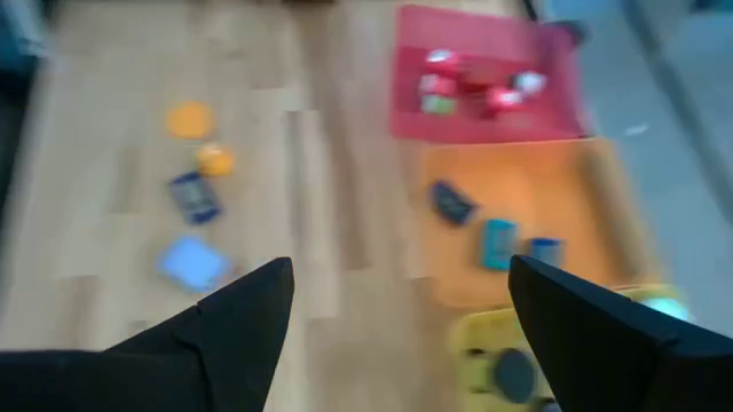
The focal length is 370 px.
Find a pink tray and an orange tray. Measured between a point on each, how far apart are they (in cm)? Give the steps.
Pink tray: at (512, 45), depth ≈ 55.3 cm
Orange tray: at (548, 184), depth ≈ 50.8 cm
Gap across the image ≈ 21.6 cm
Depth gap = 55.3 - 50.8 = 4.5 cm
Straight-line distance = √(gap across the image² + depth gap²) = √(21.6² + 4.5²) = 22.1 cm
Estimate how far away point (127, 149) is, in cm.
46.8
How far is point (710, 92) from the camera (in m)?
1.809
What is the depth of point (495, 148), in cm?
45.5
